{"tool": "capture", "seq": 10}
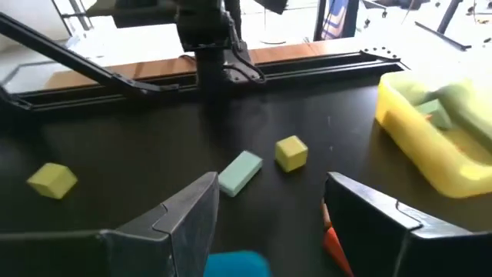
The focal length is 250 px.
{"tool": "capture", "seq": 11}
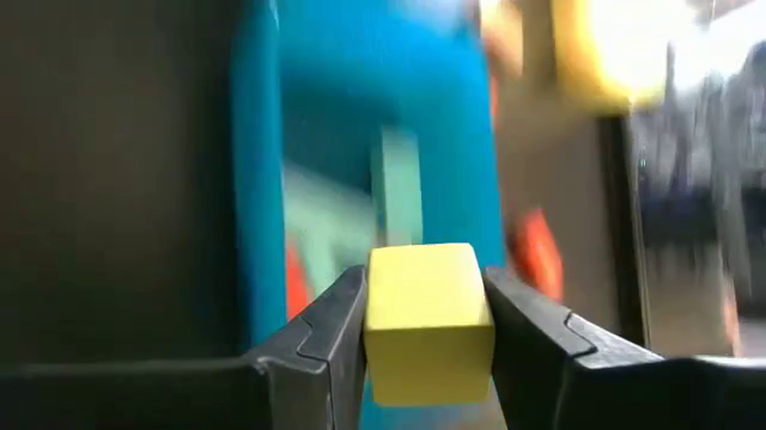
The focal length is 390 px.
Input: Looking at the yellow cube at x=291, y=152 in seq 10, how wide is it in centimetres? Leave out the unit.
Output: 4.3
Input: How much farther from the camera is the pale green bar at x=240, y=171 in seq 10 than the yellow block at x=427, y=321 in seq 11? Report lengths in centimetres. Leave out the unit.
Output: 23.4
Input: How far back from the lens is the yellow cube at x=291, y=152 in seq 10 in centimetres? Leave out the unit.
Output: 31.4
